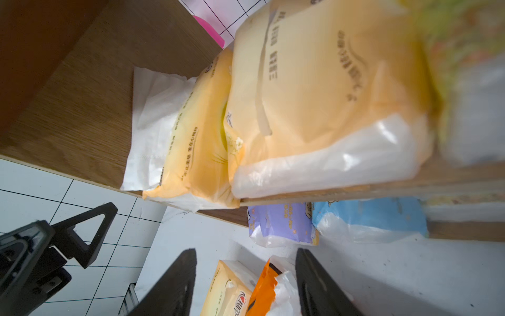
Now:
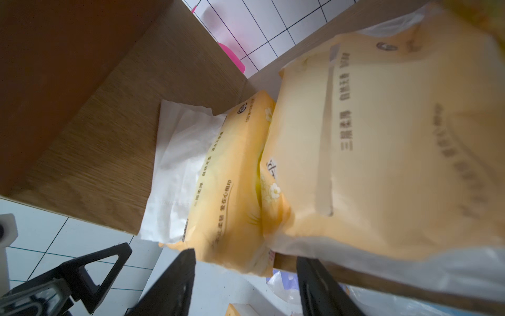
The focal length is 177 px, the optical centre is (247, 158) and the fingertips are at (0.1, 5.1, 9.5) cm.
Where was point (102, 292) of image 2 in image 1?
[93, 248]
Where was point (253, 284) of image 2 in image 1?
[240, 244]
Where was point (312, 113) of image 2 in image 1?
[253, 59]
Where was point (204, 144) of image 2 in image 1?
[177, 106]
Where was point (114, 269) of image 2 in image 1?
[102, 227]
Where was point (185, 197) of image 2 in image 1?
[161, 150]
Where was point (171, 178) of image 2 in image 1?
[148, 136]
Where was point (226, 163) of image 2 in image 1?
[193, 114]
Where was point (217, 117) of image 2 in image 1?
[189, 80]
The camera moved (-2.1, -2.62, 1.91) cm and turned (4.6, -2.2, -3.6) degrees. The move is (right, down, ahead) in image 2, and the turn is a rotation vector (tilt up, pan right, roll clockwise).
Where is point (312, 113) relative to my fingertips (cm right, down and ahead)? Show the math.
Match in image 1: (253, 59)
Lens distortion: small
Without the rotation = (253, 59) rotated by (-4.6, 2.2, 3.6) degrees = (265, 77)
Disparity in x = 265 - 312 = -47 px
Pixels from centre = 265 - 247 = 18 px
Depth = (focal length × move right - pixels from centre × move ahead) / disparity = (177 × (-2.1) - 18 × 1.91) / (-47) = (-371.7 - 34.38) / (-47) = -406.08 / (-47) = 8.6 cm
Right of the camera ≈ 3.2 cm
Down from the camera ≈ -2.0 cm
Offset = (right, down, depth) - fingertips = (3.2, -2.0, 8.6) - (0.1, 5.1, 9.5) = (3.1, -7.1, -0.9) cm
Is that point where the fingertips would close? no
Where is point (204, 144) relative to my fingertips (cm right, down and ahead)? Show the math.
Match in image 1: (177, 106)
Lens distortion: small
Without the rotation = (177, 106) rotated by (-4.6, 2.2, 3.6) degrees = (189, 118)
Disparity in y = 118 - 144 = -26 px
Pixels from centre = 118 - 158 = -40 px
Depth = (focal length × move down - pixels from centre × move ahead) / disparity = (177 × (-2.62) - (-40) × 1.91) / (-26) = (-463.74 - (-76.4)) / (-26) = -387.34 / (-26) = 14.9 cm
Right of the camera ≈ -3.6 cm
Down from the camera ≈ -1.0 cm
Offset = (right, down, depth) - fingertips = (-3.6, -1.0, 14.9) - (0.1, 5.1, 9.5) = (-3.7, -6.1, 5.4) cm
Is that point where the fingertips would close? no
